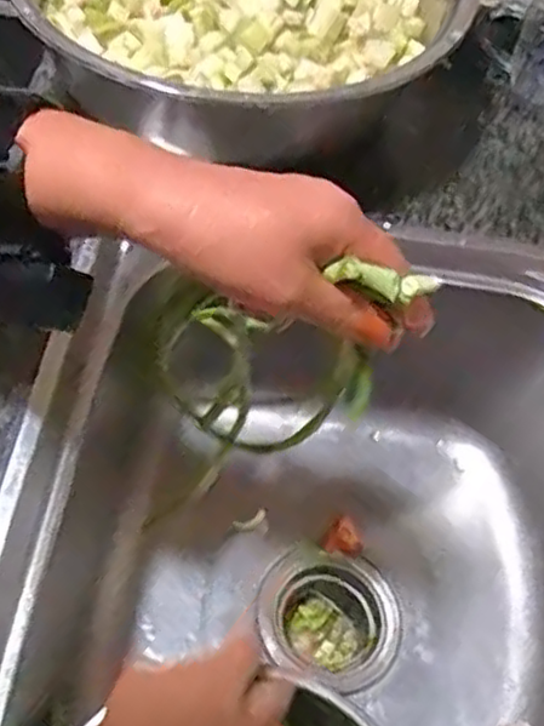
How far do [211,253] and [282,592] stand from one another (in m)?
0.366

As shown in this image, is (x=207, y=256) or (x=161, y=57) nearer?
(x=207, y=256)

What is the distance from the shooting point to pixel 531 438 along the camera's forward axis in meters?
0.646

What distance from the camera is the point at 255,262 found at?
32.7 centimetres

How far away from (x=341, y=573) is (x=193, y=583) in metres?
0.117

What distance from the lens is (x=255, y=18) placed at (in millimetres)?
576

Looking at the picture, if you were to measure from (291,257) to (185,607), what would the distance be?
14.47 inches

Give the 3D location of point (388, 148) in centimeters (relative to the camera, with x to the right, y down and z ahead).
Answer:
(9.0, -16.5, 61.0)

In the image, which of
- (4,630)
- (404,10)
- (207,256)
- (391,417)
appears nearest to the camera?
(207,256)

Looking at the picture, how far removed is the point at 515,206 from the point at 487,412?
17.2cm

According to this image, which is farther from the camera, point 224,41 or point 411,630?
point 411,630

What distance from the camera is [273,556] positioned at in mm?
626

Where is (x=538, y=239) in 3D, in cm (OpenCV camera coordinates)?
(19.6, -9.1, 59.2)

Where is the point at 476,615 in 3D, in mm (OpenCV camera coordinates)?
(156, 193, 630)

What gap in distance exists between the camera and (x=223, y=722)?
1.370 ft

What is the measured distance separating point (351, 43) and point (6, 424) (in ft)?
1.202

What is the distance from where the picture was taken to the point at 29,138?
322mm

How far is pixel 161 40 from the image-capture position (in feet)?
1.829

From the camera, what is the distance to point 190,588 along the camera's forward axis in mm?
615

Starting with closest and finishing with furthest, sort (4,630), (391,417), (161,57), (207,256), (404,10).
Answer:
(207,256), (4,630), (161,57), (404,10), (391,417)

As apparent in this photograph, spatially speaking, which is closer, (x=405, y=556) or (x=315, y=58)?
(x=315, y=58)

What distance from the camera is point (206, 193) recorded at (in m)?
0.324

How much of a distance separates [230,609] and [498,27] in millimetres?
507
